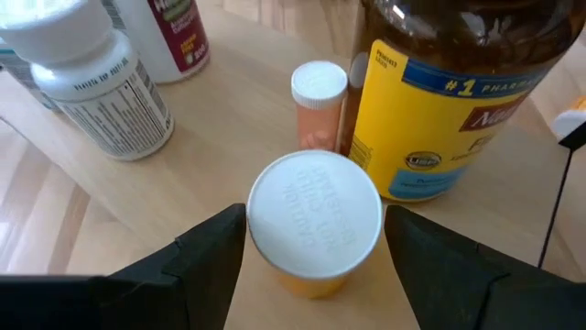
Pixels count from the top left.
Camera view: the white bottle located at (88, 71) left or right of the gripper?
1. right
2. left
2
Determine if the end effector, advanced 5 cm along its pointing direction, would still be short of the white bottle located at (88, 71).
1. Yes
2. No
1
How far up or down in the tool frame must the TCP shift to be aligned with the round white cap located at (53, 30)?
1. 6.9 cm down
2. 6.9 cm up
2
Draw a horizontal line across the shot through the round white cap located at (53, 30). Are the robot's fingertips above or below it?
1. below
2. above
1
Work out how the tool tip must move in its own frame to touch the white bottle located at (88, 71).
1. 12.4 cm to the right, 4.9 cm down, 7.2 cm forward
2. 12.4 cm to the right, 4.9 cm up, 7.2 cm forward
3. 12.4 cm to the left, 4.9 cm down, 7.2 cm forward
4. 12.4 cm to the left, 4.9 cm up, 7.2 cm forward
4
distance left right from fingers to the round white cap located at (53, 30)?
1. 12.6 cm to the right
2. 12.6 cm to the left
2
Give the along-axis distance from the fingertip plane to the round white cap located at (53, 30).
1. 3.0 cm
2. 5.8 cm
2
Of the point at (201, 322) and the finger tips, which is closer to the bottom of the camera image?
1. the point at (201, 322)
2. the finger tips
1
